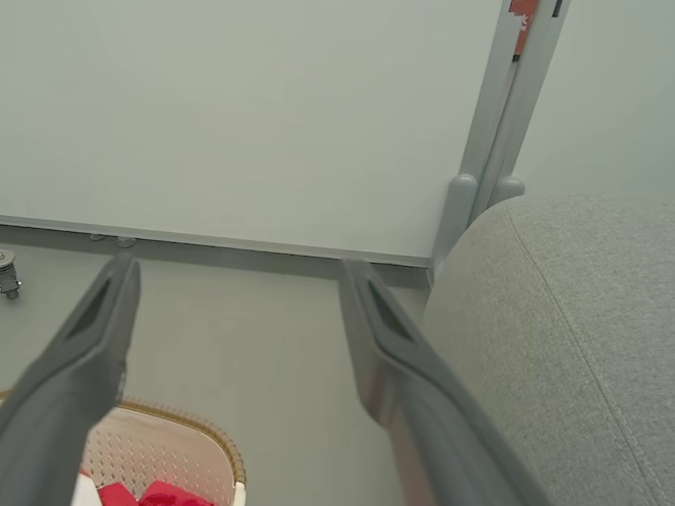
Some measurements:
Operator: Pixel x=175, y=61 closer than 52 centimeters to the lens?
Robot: No
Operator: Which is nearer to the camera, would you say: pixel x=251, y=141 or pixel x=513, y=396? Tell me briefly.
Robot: Pretty sure it's pixel x=513, y=396.
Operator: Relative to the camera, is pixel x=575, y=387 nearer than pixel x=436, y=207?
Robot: Yes
